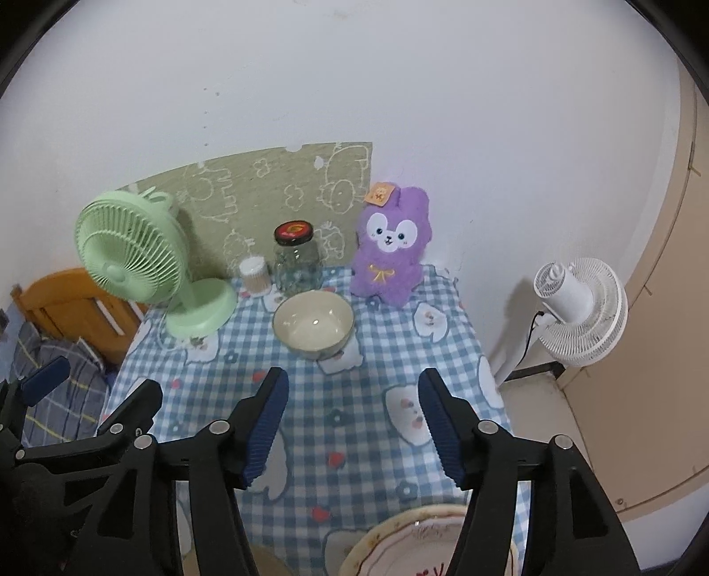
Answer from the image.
Confirm or deny: the purple plush toy is wider than 0.07 m.

Yep

The purple plush toy — real length? Give it in metres.

0.206 m

How far is the purple plush toy located at (395, 232) from the white fan located at (584, 297)? Give it in metres.

0.482 m

What's the depth of the bowl located at (313, 322) in this frame? Give it in metres.

0.454 m

